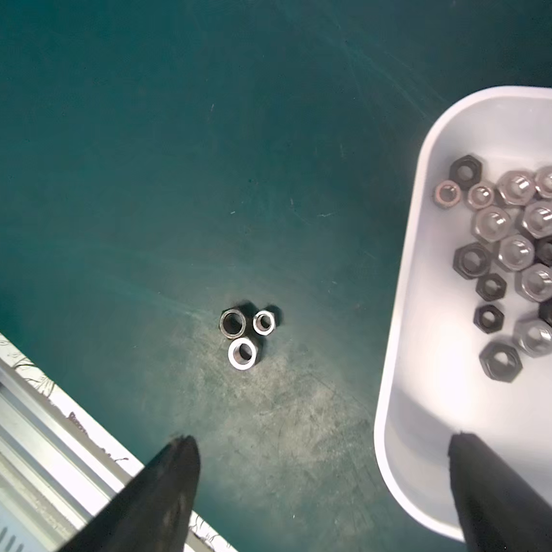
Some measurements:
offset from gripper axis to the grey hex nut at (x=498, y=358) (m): right 0.14, down 0.07
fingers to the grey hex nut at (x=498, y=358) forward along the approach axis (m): 0.13
